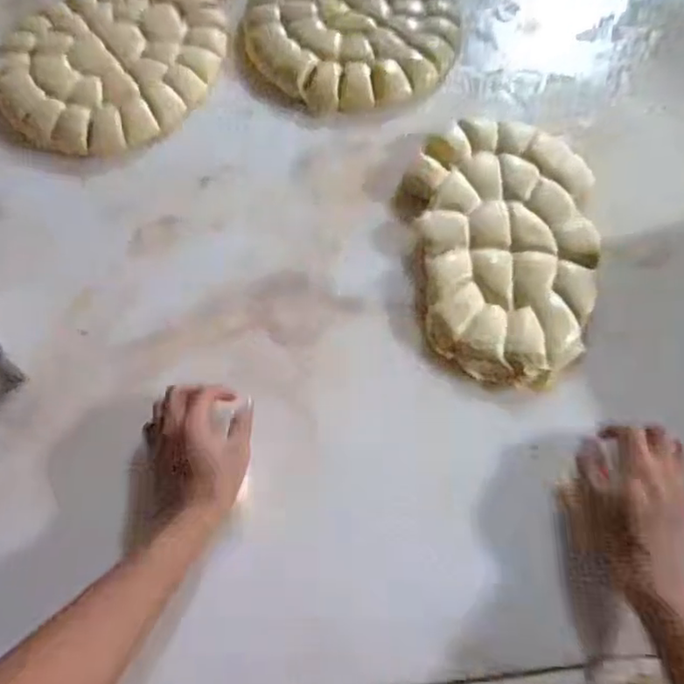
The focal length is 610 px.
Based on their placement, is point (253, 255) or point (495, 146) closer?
point (253, 255)

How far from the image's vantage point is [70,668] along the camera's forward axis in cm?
37.3

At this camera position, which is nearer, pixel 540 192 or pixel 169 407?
pixel 169 407

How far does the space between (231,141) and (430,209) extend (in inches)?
9.25

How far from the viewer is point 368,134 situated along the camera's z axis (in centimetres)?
70.0

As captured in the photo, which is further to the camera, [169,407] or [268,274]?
[268,274]

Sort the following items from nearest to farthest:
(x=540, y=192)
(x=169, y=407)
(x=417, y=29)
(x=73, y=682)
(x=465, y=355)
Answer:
(x=73, y=682)
(x=169, y=407)
(x=465, y=355)
(x=540, y=192)
(x=417, y=29)

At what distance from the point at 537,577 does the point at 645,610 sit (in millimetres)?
81

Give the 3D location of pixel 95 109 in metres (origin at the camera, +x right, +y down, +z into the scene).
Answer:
(-0.281, -0.265, 0.674)

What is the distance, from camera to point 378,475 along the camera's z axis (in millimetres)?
573

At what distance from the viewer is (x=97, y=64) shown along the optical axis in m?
0.69

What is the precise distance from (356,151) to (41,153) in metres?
0.35

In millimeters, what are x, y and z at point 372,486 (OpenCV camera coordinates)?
(27, 134, 571)

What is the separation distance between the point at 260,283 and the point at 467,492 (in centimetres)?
27.9

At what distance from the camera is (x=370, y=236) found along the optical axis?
638 mm

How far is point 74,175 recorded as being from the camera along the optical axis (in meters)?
0.66

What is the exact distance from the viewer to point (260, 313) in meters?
0.60

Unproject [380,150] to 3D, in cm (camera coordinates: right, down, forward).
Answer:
(4.1, -21.7, 69.3)

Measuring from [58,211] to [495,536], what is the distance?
1.795 feet

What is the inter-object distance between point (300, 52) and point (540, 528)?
57.5 centimetres

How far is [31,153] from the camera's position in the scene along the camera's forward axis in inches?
25.72

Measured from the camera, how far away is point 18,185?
64.0 centimetres

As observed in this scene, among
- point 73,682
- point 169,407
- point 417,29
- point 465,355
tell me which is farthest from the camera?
point 417,29
